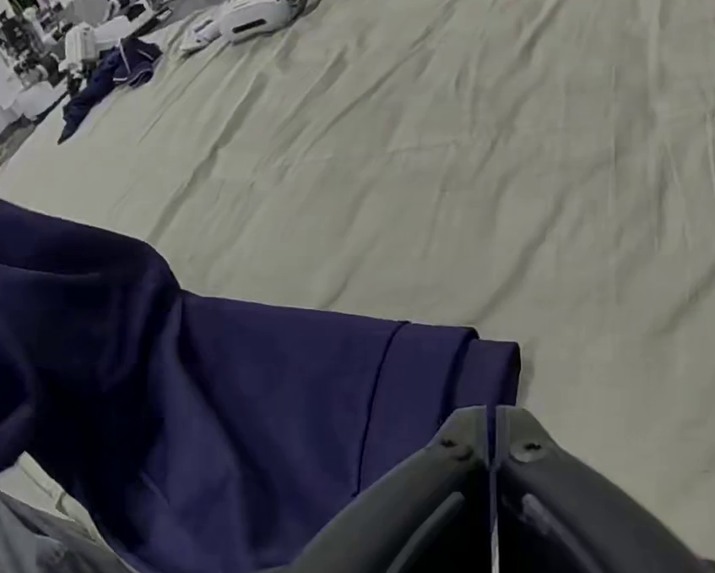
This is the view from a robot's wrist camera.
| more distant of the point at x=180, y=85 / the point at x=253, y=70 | point at x=180, y=85 |
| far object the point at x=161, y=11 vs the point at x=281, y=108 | point at x=161, y=11 |
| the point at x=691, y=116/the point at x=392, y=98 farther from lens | point at x=392, y=98 |
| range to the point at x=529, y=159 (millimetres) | 376 |
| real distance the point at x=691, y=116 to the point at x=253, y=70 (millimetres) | 642 |
